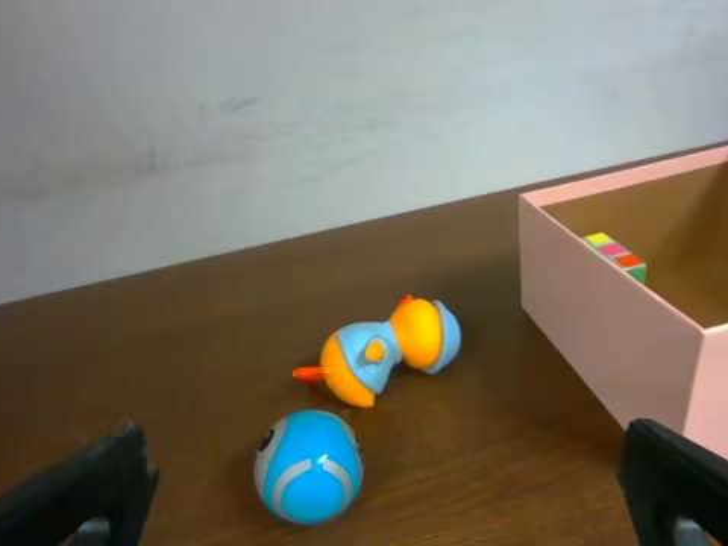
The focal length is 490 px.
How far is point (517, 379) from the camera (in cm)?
34.9
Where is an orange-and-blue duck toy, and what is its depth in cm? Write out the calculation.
Position in the image: (414, 340)
Edge pixels: (326, 383), (454, 316)
Size in pixels = √((454 - 326)² + (383 - 316)²) = 144 px
Real size ≈ 10.1 cm
Depth = focal length × real size / size in pixels = 490 × 10.1 / 144 = 34.4 cm
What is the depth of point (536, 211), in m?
0.350
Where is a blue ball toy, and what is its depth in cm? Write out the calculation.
Position in the image: (307, 460)
Edge pixels: (257, 484), (359, 450)
Size in pixels = √((359 - 257)² + (484 - 450)²) = 108 px
Real size ≈ 5.5 cm
Depth = focal length × real size / size in pixels = 490 × 5.5 / 108 = 25.0 cm
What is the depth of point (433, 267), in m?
0.505
